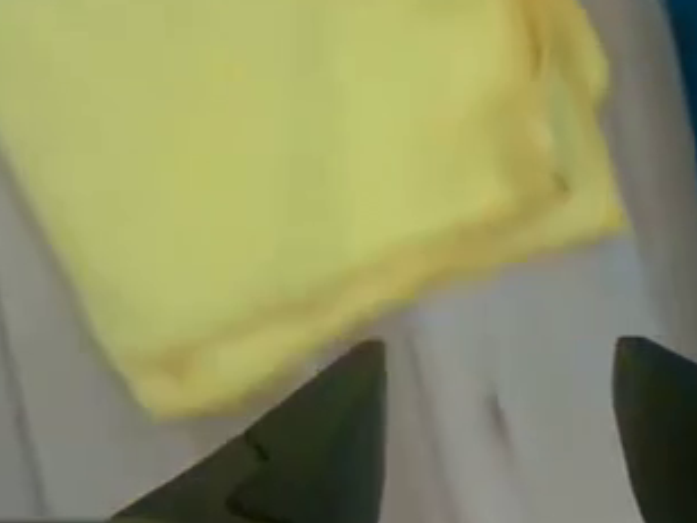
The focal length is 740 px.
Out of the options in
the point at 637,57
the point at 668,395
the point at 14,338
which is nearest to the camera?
the point at 668,395

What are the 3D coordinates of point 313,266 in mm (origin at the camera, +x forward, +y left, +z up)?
(264, 12, -1)

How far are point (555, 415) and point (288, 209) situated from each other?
12.6 cm

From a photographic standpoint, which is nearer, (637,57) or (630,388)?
(630,388)

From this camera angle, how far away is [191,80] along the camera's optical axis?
0.859 ft

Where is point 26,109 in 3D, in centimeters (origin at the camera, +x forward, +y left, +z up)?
(25.2, 10.5, 5.0)

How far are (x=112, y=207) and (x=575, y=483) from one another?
195mm

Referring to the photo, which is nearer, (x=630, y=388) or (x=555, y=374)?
(x=630, y=388)

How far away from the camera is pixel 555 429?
0.28 metres

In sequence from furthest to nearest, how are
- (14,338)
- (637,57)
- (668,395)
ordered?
(637,57) > (14,338) > (668,395)

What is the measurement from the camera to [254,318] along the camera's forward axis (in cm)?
26.0

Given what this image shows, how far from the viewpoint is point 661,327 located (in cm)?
28.6

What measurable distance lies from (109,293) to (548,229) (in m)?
0.16

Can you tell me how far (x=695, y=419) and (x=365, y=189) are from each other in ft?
0.66

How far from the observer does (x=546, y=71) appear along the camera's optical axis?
0.28 meters

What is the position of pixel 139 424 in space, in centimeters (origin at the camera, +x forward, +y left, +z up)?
(25.1, 6.8, -5.3)

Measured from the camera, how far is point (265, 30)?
26.8cm

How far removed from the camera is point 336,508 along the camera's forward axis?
0.07 metres

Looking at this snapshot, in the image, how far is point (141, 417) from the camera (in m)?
0.25

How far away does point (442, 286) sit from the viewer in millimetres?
272

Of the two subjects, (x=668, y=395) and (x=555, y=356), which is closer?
(x=668, y=395)

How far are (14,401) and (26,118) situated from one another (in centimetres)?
9.1

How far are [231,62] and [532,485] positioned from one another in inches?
7.47
